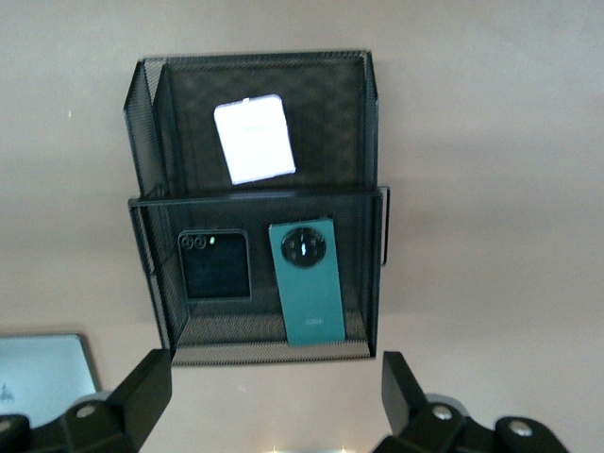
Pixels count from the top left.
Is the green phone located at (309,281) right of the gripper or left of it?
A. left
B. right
B.

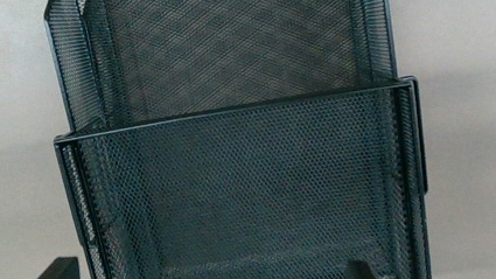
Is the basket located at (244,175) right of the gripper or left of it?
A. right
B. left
A.

